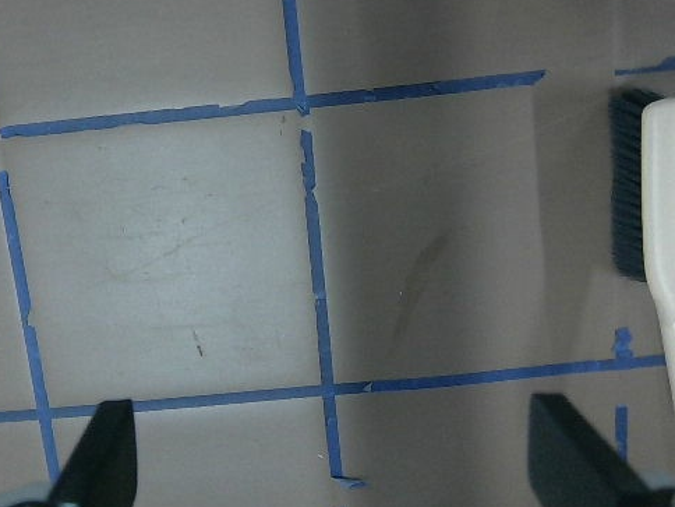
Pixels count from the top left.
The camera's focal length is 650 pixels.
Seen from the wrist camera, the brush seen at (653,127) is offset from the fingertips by 24.2 centimeters to the right.
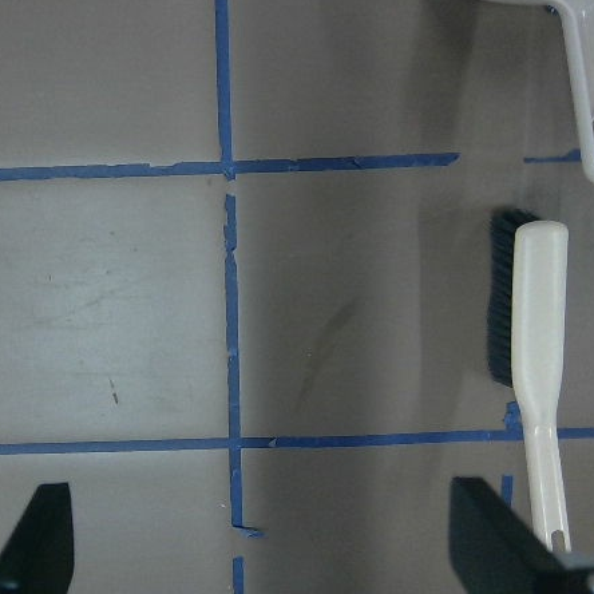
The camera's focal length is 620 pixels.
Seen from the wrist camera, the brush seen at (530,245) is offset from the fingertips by 22.0 centimeters to the right.
